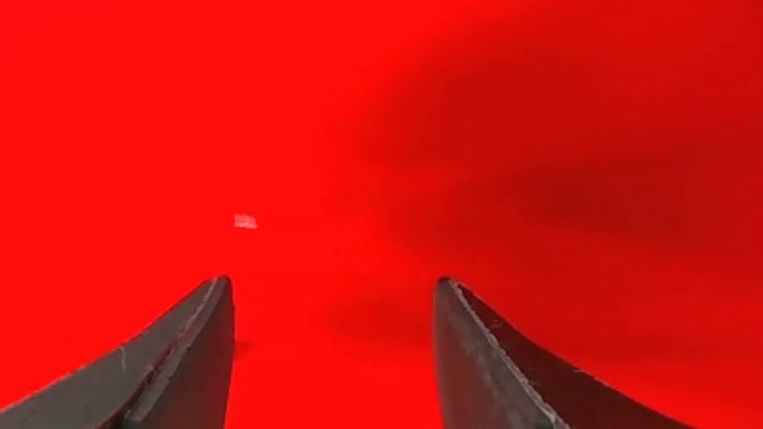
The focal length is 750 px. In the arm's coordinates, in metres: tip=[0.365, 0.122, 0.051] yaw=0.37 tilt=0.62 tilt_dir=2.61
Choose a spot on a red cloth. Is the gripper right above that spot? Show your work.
Red cloth: at (617, 92)
Where the gripper would land: (395, 226)
Gap right in the image ≈ 0.046 m
Gap up in the image ≈ 0.038 m
Image right, in the arm's axes = (cos(yaw), sin(yaw)) = (cos(0.37), sin(0.37)) = (0.932, 0.362)
Image up, in the arm's axes = (-sin(yaw), cos(yaw)) = (-0.362, 0.932)
Move = gap right * image right + gap up * image up = 0.046 * (0.932, 0.362) + 0.038 * (-0.362, 0.932) = (0.029, 0.052) m
New position = tip + move = (0.365, 0.122) + (0.029, 0.052) = (0.394, 0.174) m
Distance to move = sqrt(0.029^2 + 0.052^2) = 0.060 m
Lined up (within 0.02 m)? 0.060 >= 0.02, so no
